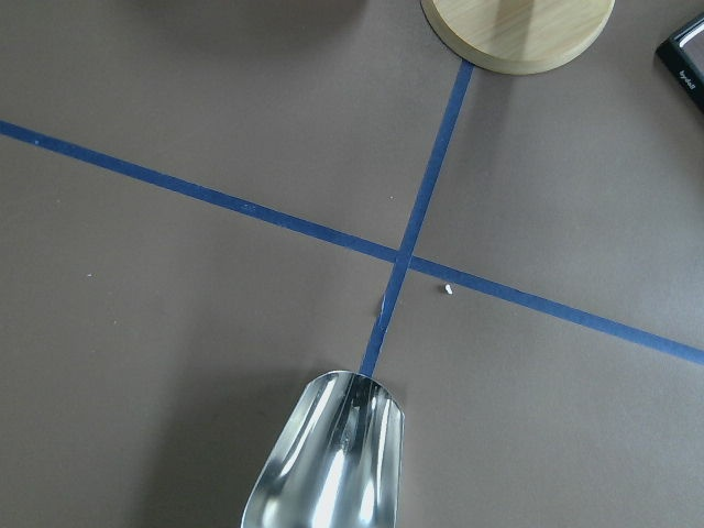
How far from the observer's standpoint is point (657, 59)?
1.265ft

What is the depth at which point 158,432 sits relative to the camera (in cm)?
36.0

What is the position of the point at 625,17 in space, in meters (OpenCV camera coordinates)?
(0.208, -0.188, 0.388)

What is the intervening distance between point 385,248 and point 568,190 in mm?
142

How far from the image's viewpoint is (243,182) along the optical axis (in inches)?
14.79

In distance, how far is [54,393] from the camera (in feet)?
1.19

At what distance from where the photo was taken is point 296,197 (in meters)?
0.38

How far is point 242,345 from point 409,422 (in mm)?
132

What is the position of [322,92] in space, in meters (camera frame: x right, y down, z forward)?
(-0.023, -0.127, 0.382)

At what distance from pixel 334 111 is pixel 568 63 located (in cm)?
18.0

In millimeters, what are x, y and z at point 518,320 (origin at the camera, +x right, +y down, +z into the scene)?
(120, 42, 369)

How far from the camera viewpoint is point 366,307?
369 mm

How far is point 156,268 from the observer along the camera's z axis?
0.37 meters

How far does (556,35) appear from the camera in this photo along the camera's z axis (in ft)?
1.23

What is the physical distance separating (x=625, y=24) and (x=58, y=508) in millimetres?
547

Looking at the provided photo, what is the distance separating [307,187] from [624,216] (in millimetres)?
235

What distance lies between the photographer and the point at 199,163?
1.235 ft

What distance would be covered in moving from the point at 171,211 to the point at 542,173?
0.906 feet
